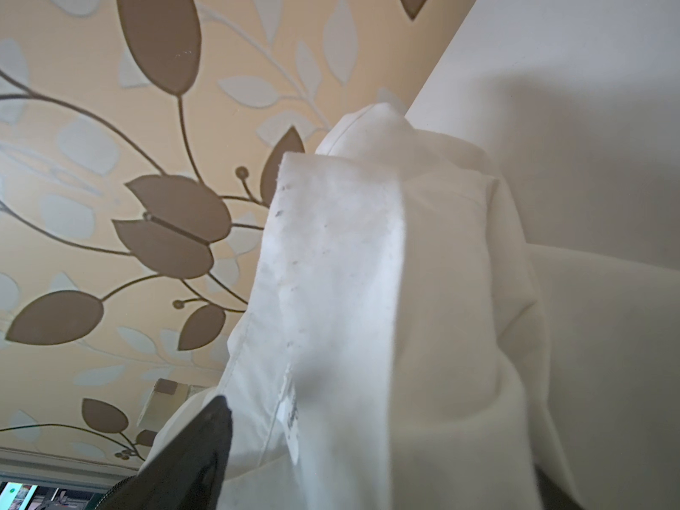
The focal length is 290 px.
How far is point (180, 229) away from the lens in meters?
0.422

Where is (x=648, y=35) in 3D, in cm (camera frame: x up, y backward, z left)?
(9.3, -12.6, -13.8)

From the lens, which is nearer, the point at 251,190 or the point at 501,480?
the point at 501,480

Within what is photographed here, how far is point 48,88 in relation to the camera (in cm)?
32.2

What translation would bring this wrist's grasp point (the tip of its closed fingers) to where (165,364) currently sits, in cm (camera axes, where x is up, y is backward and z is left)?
(-14.1, -43.4, 31.9)

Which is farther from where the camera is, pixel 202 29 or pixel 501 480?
pixel 202 29

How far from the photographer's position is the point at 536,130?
0.157 meters

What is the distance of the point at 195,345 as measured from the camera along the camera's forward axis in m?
0.523

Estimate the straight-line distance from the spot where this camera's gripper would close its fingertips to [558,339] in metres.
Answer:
0.087

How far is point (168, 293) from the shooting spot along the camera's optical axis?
18.30 inches

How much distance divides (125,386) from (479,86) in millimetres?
690

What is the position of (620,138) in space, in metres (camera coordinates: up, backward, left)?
(0.046, -0.119, -0.118)

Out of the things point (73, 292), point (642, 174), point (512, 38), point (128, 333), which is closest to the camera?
point (642, 174)

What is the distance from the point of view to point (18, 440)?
1.783 feet

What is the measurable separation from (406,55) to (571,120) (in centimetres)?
31.1

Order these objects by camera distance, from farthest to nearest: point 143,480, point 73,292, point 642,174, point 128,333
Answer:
point 128,333
point 73,292
point 642,174
point 143,480

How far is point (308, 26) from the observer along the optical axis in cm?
34.2

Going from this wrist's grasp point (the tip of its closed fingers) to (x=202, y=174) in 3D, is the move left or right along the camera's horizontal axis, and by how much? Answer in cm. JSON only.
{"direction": "left", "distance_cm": 18.8}

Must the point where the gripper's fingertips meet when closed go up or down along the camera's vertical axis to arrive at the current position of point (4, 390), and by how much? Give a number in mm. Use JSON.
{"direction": "down", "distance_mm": 166}

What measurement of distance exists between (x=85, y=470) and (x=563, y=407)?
89.4 cm

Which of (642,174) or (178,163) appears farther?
(178,163)

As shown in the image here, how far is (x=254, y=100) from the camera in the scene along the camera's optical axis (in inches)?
14.38

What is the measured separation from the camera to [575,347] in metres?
0.105

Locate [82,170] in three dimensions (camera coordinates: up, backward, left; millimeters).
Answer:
(102, -364, 331)

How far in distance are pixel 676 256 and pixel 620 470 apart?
0.064 m

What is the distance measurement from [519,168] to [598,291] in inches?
3.03

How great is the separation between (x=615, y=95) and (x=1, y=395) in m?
0.840
